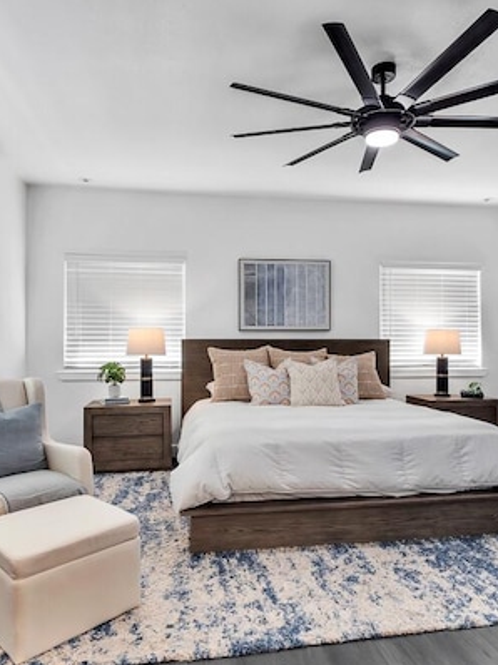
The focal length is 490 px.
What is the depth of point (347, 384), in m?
4.309
